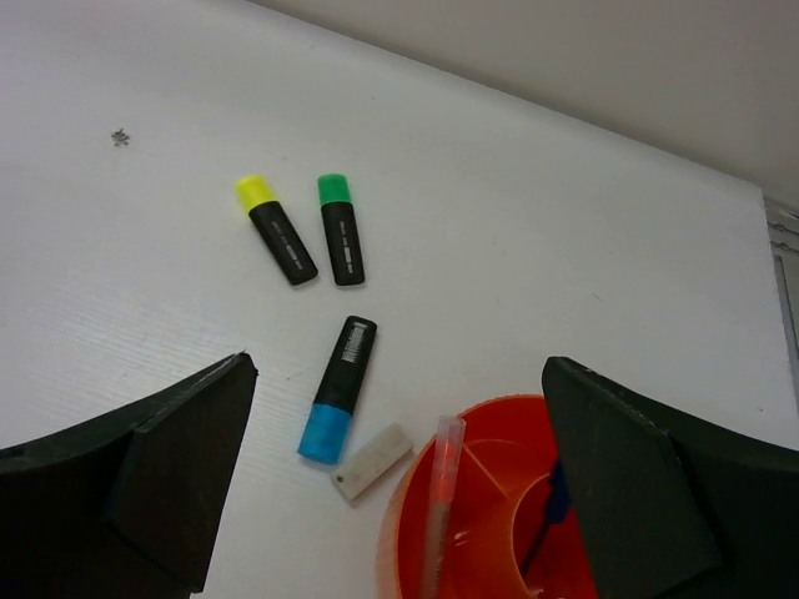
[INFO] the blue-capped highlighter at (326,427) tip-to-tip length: 10.3 centimetres
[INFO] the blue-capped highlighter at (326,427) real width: 2.6 centimetres
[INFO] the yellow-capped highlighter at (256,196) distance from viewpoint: 39.4 centimetres
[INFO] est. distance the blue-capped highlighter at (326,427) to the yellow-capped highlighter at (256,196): 19.6 centimetres
